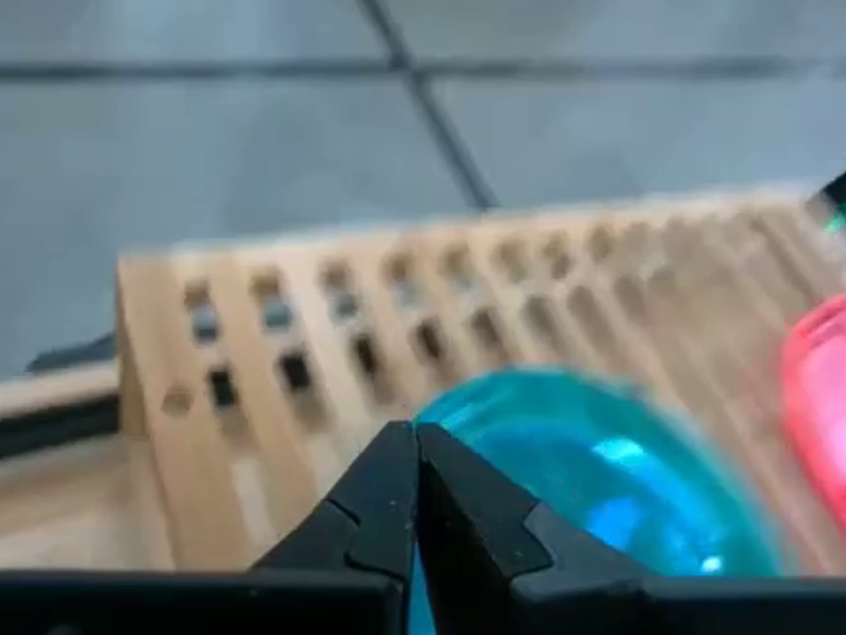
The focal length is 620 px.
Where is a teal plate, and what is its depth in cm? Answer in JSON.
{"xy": [620, 469], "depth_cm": 22.1}
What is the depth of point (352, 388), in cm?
21.3
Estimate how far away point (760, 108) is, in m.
2.656
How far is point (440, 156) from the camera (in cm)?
187.5
